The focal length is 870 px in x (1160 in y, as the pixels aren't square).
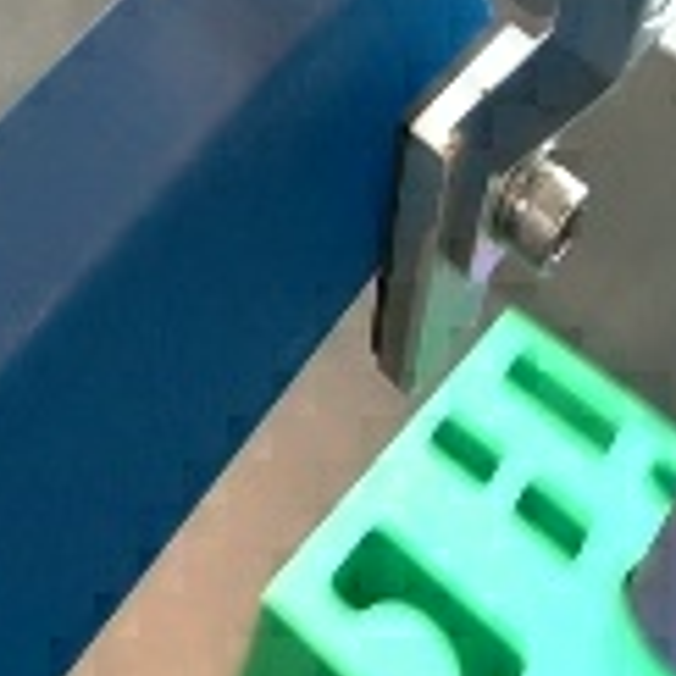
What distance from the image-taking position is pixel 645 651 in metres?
0.315

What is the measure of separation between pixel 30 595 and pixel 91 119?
0.158ft

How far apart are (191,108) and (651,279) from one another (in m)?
0.462

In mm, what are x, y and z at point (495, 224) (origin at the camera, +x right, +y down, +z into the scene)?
(22, -12, 126)

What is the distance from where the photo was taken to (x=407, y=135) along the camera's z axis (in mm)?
129

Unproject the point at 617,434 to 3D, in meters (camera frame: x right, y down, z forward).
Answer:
(0.128, 0.034, 0.412)

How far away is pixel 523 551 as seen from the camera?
1.081 ft

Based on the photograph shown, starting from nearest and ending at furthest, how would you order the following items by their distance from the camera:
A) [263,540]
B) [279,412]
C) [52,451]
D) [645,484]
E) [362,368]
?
[52,451] < [263,540] < [645,484] < [279,412] < [362,368]

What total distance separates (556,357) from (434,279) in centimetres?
32.1

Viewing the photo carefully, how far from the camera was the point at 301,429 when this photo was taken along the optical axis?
0.415 metres

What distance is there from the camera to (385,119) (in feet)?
0.437

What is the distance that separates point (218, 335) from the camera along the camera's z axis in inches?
4.72

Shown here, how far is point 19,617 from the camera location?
0.106 m

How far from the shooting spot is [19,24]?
0.442 m

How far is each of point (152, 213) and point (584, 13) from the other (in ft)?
0.183

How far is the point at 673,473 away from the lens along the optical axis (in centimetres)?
41.3

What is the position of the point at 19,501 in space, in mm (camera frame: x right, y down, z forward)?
(-39, 15, 103)

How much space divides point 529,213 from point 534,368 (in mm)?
319

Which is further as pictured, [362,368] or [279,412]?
[362,368]

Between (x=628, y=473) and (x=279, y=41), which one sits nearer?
(x=279, y=41)

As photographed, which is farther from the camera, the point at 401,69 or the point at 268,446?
the point at 268,446

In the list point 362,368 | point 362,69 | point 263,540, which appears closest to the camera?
point 362,69
